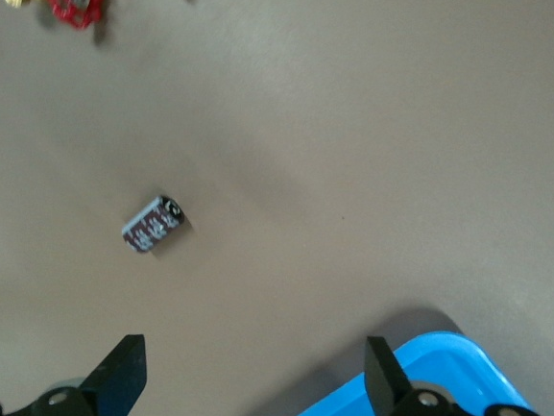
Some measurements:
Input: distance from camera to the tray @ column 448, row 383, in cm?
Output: Looks like 30.1 cm.
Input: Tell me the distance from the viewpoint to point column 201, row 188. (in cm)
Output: It's 32.6 cm away.
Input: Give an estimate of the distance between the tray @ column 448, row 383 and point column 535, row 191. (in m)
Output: Straight line: 0.168 m.
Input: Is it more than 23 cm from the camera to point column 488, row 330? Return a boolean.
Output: True
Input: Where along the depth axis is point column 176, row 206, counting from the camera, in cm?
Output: The camera is 32.7 cm from point column 176, row 206.
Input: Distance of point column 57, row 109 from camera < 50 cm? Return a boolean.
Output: True
